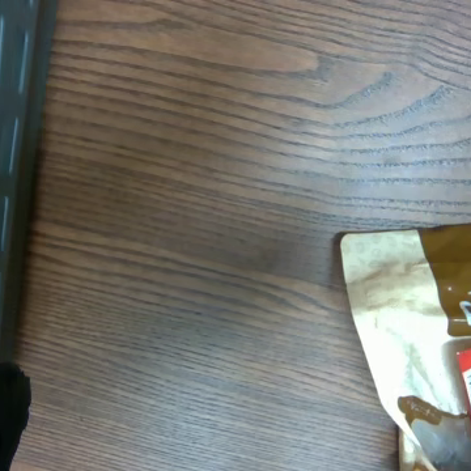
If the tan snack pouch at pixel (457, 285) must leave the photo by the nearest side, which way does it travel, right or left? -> Right.
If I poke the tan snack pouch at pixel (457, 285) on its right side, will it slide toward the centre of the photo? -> Yes.
